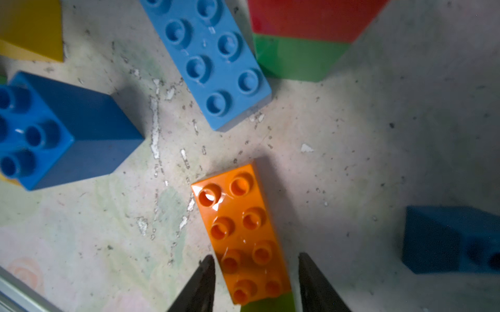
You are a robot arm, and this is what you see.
To face the orange oblong brick at (x=241, y=232) head-on, the hand should translate 6 millimetres to the left and 23 millimetres up.
The orange oblong brick at (x=241, y=232) lies at roughly 84 millimetres from the camera.
